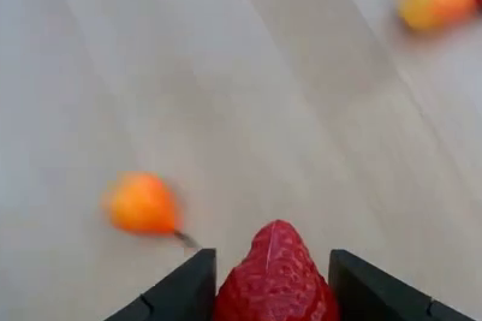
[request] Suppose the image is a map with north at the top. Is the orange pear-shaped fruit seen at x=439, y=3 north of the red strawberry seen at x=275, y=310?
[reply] yes
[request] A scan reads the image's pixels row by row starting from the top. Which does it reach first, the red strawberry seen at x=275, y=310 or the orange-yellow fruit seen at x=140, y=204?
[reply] the orange-yellow fruit
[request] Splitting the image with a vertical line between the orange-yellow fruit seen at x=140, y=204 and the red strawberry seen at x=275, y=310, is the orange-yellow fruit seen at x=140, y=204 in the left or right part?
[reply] left
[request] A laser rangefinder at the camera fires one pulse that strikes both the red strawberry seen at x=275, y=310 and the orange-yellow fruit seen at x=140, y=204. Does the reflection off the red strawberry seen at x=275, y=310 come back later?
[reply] no
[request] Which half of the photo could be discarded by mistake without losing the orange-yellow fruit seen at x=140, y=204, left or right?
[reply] right
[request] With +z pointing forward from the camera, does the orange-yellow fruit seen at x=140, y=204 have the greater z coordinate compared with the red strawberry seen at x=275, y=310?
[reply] yes
